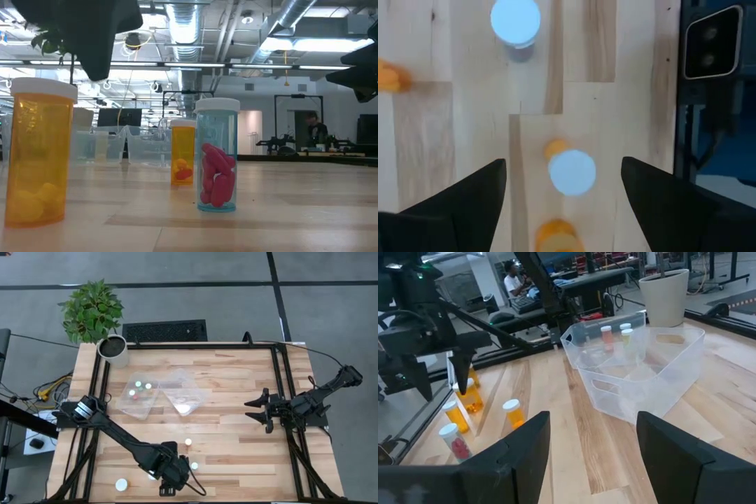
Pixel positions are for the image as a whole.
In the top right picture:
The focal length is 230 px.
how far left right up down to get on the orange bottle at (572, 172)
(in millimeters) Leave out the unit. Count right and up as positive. +6, -9
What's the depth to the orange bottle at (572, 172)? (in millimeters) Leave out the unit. 124
